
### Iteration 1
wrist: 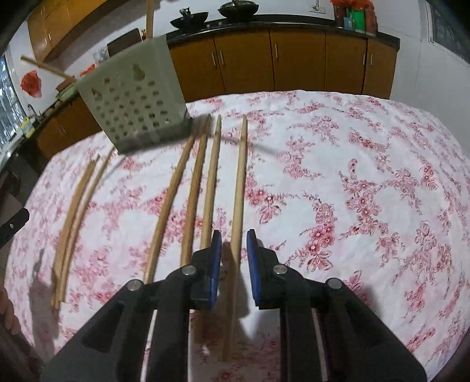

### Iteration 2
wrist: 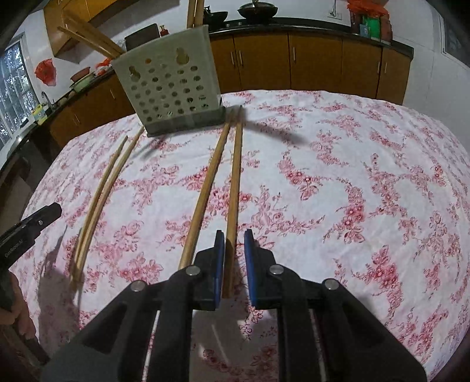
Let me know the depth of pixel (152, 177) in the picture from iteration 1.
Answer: Pixel (152, 177) in the picture from iteration 1 sits about 20.0 cm away.
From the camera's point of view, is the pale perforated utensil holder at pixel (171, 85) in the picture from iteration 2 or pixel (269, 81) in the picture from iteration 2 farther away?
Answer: Pixel (269, 81) in the picture from iteration 2.
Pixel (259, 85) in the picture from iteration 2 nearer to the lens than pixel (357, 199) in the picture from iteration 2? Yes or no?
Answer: no
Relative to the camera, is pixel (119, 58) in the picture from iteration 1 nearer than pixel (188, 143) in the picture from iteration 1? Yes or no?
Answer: yes
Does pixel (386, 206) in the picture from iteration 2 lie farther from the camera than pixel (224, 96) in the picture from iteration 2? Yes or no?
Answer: no
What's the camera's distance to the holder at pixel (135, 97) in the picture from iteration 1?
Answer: About 17.8 cm from the camera.
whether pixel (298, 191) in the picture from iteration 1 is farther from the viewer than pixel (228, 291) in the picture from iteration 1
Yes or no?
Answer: yes
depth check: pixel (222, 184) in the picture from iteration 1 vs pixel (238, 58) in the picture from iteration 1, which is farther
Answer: I'd go with pixel (238, 58) in the picture from iteration 1.
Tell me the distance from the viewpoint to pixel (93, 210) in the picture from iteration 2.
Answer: I'd say 18.4 cm.
